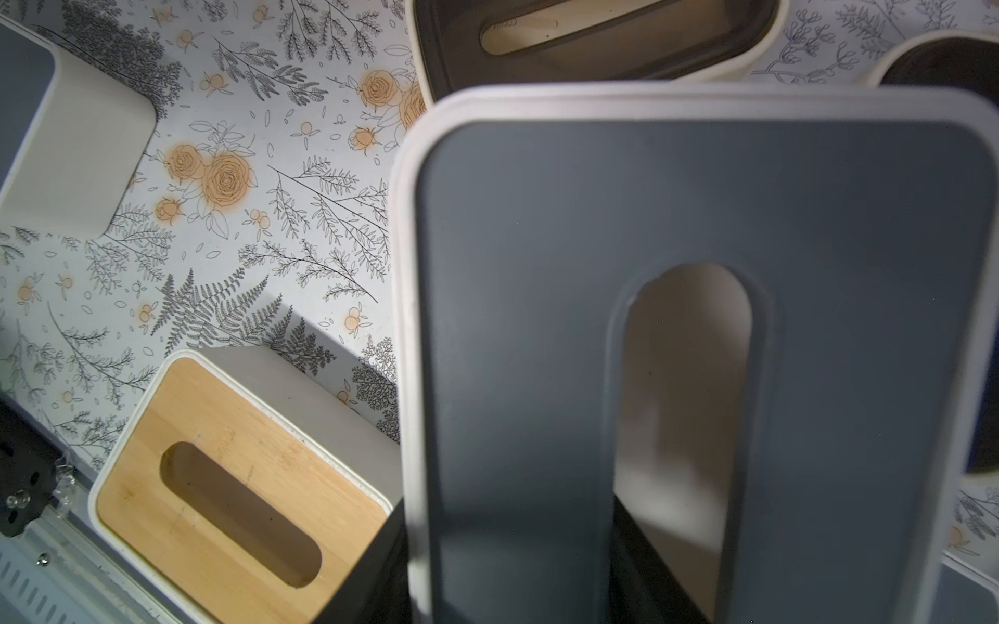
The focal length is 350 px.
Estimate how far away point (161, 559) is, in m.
0.211
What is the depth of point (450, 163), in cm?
6.4
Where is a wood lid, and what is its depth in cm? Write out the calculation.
Position in the image: (216, 487)
Edge pixels: (171, 580), (289, 432)
Apparent size = sqrt((289 - 171)**2 + (580 - 432)**2) = 189 px
Physical size ~ 11.1 cm
Depth = focal length * physical size / apparent size = 350 * 11.1 / 189 = 20.6 cm
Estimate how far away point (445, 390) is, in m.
0.071
